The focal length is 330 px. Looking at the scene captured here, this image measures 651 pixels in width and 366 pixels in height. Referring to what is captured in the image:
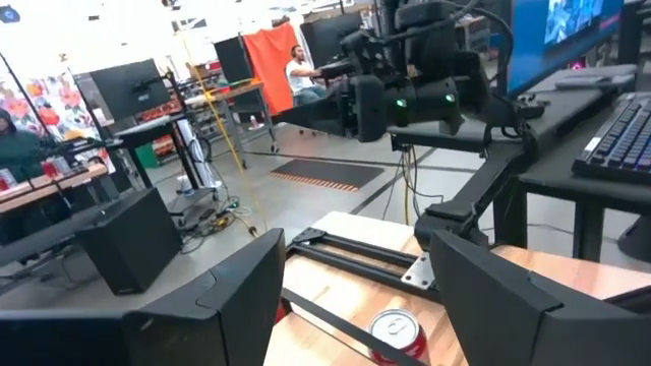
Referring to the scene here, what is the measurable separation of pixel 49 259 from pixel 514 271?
11.699 feet

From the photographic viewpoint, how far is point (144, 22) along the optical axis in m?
4.416

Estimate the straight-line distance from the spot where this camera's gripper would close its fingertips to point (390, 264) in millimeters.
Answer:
561

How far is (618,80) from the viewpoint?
0.832 metres

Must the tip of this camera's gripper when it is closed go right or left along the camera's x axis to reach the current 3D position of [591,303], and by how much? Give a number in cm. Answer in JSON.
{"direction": "right", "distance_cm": 3.9}

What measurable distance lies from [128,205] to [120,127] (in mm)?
1015

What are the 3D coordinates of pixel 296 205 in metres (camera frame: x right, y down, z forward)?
(-0.304, 0.184, 3.142)

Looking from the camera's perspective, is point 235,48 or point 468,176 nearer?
point 468,176

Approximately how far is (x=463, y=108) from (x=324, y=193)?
9.384ft

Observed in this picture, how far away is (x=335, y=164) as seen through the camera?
12.788ft

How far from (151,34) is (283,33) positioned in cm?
180.1

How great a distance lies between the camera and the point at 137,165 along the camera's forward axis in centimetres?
307.1

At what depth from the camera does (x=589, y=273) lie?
1.638 ft

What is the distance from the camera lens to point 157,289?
93.04 inches

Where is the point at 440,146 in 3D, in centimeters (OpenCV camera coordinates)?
(30.4, -10.7, 88.9)

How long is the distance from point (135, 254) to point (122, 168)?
1.066 metres

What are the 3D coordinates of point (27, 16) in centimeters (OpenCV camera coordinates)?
(-315.6, -178.5, 343.7)

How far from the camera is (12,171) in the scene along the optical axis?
8.168ft

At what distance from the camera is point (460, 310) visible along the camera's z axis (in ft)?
0.284

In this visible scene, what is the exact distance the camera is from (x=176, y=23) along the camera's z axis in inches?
184.36

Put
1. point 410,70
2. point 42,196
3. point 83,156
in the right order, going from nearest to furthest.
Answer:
point 410,70 < point 42,196 < point 83,156

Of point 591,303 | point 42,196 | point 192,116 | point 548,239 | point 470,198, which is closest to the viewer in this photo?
point 591,303

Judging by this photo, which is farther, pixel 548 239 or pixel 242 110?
pixel 242 110

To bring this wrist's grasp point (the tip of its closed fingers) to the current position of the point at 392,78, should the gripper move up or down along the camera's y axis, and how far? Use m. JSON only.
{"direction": "up", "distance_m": 0.137}

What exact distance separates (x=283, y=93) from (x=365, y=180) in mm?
2266

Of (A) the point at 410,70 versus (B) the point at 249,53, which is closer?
(A) the point at 410,70

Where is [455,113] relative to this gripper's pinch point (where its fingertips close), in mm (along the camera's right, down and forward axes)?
(138, -104, 274)
